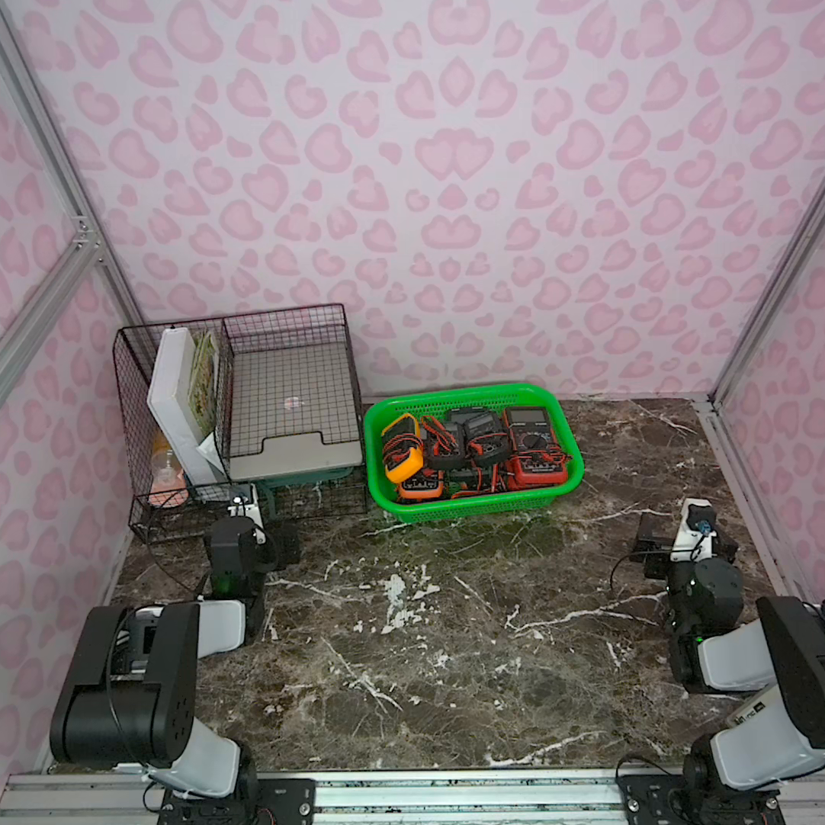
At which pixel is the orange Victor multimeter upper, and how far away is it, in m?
(426, 486), 0.990 m
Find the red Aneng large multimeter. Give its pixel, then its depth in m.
(533, 456), 0.994 m
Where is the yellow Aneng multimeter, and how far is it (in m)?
(402, 444), 0.974 m
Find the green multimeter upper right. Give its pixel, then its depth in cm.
(476, 437), 100.3 cm
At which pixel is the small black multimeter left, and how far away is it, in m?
(447, 436), 0.979 m
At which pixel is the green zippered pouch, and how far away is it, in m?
(300, 422), 0.916 m
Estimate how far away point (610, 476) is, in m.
1.102
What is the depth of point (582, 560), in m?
0.990
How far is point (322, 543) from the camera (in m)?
1.017
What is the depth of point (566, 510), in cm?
105.4
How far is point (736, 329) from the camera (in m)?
1.139
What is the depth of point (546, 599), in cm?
94.2
